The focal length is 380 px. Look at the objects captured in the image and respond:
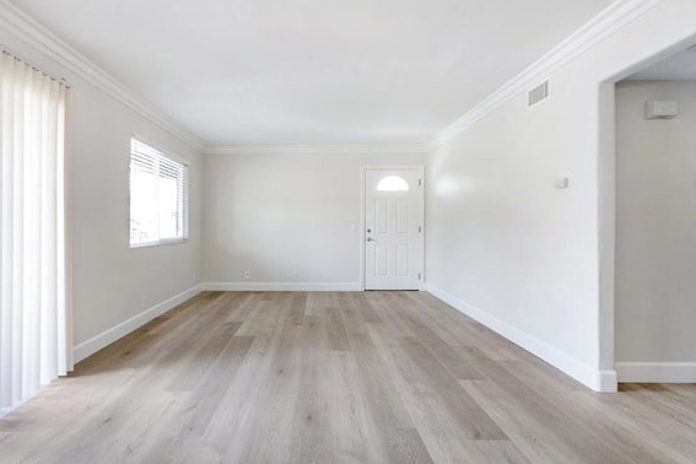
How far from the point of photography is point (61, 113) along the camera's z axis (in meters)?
2.97

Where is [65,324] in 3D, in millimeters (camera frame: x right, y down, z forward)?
(-2196, 723, 2958)

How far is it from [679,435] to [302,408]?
2209 millimetres

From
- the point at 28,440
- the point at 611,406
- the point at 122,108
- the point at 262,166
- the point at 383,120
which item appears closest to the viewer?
the point at 28,440

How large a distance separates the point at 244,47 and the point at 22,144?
170 centimetres

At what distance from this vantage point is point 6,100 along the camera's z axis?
2429 mm

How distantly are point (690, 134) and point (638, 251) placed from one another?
0.99m

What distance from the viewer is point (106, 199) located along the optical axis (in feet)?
12.3

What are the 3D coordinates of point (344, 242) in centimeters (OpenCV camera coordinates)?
(-6, 19, 696)

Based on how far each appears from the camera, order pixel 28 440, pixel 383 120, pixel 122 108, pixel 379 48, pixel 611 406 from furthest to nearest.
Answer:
pixel 383 120 > pixel 122 108 > pixel 379 48 > pixel 611 406 > pixel 28 440

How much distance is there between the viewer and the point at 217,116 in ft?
16.4

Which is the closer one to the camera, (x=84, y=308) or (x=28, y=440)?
(x=28, y=440)

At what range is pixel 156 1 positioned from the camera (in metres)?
2.46

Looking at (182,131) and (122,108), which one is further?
(182,131)

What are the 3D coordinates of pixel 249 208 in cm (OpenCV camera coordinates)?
(-178, -43, 692)

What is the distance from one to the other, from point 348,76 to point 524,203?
211 cm

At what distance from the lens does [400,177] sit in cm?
700

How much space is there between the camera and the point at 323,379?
291 cm

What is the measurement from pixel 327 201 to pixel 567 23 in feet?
15.5

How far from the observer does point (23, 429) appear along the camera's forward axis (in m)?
2.19

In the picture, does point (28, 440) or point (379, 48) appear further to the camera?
point (379, 48)

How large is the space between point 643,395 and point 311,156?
5.68 metres

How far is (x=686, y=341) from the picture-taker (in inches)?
115
